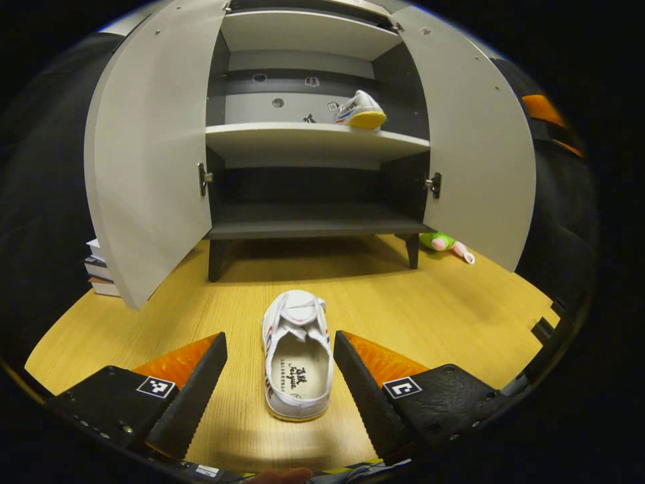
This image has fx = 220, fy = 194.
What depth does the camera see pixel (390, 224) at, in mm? 427
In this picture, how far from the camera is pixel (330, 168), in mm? 591
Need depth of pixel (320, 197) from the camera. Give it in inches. 24.5
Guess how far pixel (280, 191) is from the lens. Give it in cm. 58.9
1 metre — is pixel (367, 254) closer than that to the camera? Yep
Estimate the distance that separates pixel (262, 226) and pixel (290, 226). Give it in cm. 5.1
